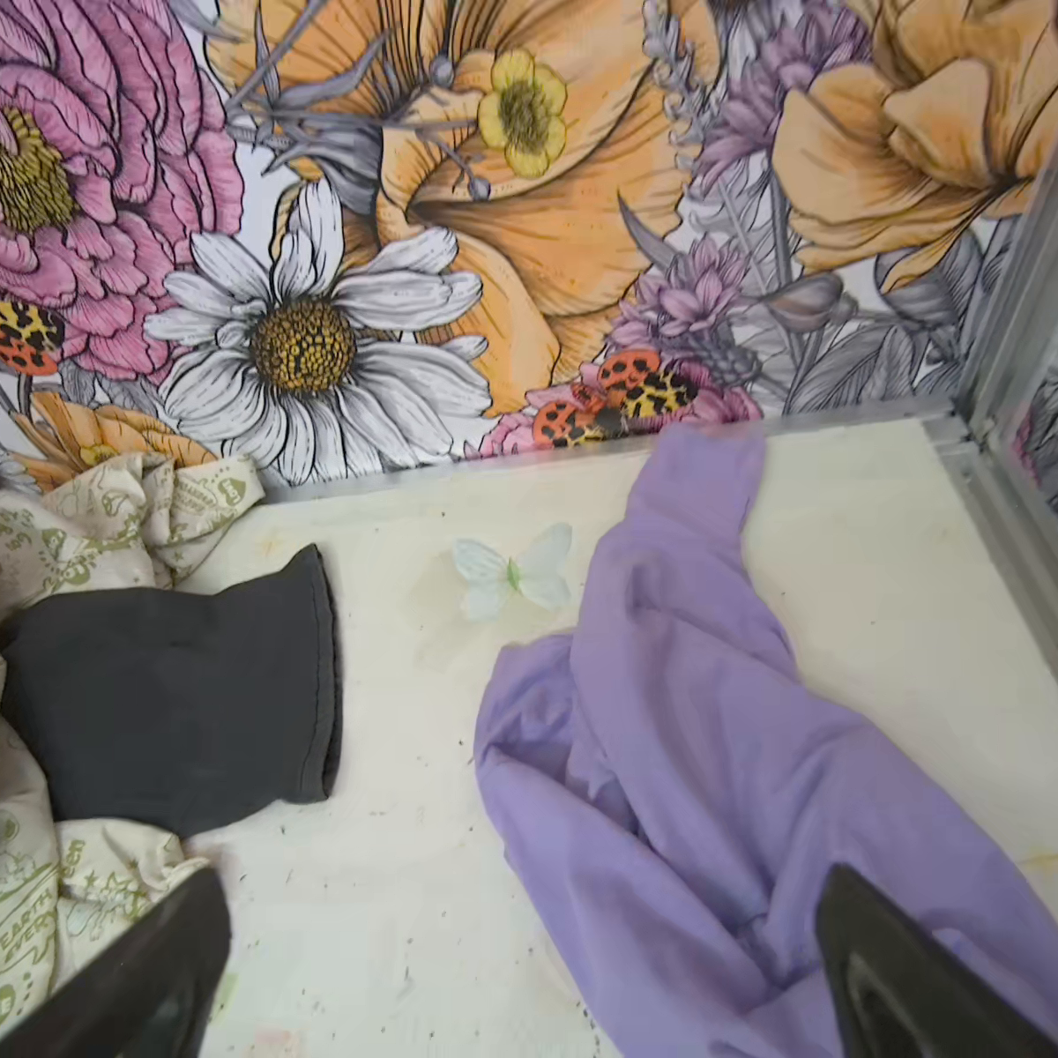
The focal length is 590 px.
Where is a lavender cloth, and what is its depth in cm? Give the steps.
Location: (681, 791)
Edges: (561, 954), (895, 747)
Size in the image = √((895 - 561)² + (954 - 747)²) = 393 px
True size ≈ 19.2 cm
Distance from the camera = focal length · true size / size in the image = 590 · 19.2 / 393 = 28.8 cm
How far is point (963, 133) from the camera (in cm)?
37.8
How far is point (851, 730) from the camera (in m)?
0.310
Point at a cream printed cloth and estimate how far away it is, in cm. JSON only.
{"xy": [17, 894], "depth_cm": 36.9}
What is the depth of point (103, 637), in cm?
45.7
